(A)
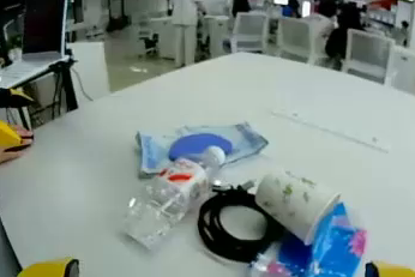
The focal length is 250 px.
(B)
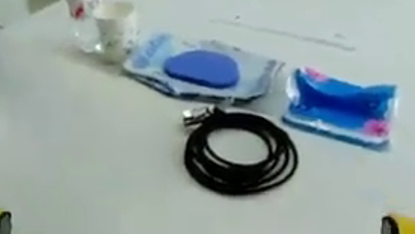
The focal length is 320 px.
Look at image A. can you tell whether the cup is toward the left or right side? right
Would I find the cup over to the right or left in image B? left
